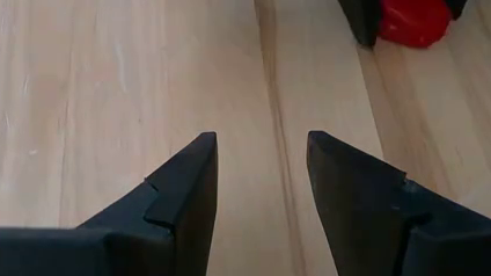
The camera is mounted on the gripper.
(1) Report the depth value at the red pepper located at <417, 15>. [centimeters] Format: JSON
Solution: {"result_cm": 17.3}
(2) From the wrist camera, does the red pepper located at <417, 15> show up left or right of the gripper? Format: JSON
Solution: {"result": "right"}
